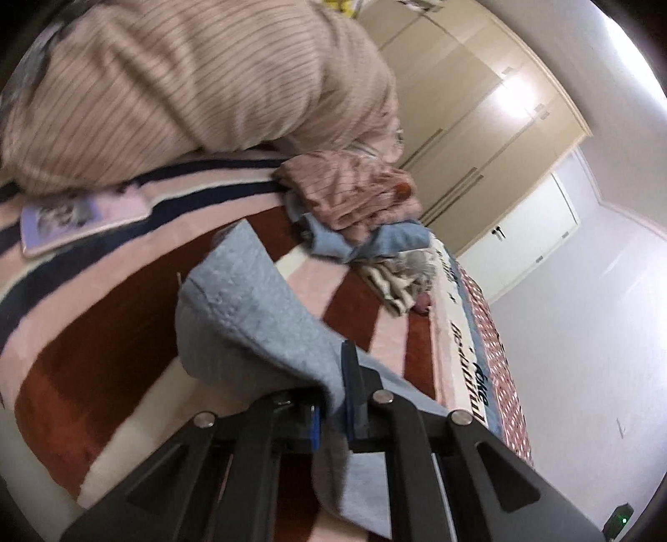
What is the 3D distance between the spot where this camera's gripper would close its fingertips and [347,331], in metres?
0.17

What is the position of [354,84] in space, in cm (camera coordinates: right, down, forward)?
(4.6, -39.1, 39.9)

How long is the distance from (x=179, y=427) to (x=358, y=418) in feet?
0.43

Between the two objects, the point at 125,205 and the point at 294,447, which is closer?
the point at 294,447

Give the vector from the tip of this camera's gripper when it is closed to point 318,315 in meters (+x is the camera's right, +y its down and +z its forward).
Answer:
(-0.015, 0.004, 0.151)

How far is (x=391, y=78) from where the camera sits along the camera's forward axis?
484 mm

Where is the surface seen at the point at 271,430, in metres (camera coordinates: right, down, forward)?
(-0.017, 0.041, 0.060)

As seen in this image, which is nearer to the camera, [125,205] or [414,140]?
[125,205]

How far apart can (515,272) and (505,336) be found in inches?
33.00

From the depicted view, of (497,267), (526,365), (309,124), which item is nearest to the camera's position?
(309,124)

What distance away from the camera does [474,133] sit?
1.56 metres

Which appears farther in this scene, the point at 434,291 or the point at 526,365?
the point at 526,365

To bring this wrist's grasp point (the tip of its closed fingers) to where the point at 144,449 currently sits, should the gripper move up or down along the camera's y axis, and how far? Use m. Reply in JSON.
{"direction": "down", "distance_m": 0.069}

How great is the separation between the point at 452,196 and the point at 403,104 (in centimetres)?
85.3

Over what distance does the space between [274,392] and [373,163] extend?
0.45m

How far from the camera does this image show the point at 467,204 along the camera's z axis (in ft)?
6.09

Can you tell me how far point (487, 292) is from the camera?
2750 mm

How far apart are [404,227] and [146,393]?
1.330 feet

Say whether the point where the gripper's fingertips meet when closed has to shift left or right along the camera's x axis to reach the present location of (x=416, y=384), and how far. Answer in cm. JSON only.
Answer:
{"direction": "right", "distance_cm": 11.4}

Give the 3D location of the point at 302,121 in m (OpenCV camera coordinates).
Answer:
(-0.054, -0.290, 0.398)

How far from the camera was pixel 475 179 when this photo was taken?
173.8 centimetres

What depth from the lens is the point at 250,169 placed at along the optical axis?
43.3 centimetres

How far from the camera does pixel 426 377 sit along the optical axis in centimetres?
34.5

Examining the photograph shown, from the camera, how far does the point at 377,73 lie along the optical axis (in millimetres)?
441

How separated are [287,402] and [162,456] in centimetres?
4.4

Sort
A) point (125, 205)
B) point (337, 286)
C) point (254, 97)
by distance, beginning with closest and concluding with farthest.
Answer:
1. point (125, 205)
2. point (254, 97)
3. point (337, 286)

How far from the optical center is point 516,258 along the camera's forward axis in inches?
96.22
